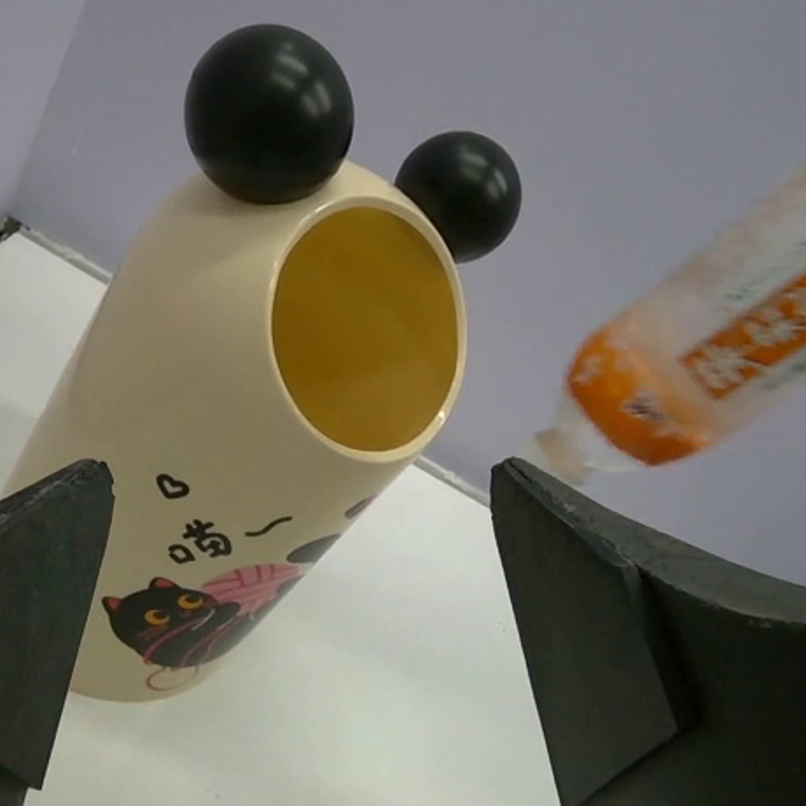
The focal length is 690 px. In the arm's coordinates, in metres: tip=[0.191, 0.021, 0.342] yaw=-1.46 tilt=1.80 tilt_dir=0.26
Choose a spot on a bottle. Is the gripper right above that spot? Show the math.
Bottle: at (775, 303)
Spot straight below the gripper: below the picture
Error right in the picture ≈ 0.142 m
Error up in the picture ≈ 0.099 m
Picture right, in the arm's axes = (cos(yaw), sin(yaw)) = (cos(-1.46), sin(-1.46)) = (0.111, -0.994)
Picture up, in the arm's axes = (-sin(yaw), cos(yaw)) = (0.994, 0.111)
Move = error right · picture right + error up · picture up = 0.142 · (0.111, -0.994) + 0.099 · (0.994, 0.111) = (0.114, -0.130) m
New position = tip + move = (0.191, 0.021) + (0.114, -0.130) = (0.305, -0.109) m
Length of the move = √(0.114² + (-0.130)²) = 0.173 m
Lined up (within 0.02 m)? 0.173 ≥ 0.02, so no
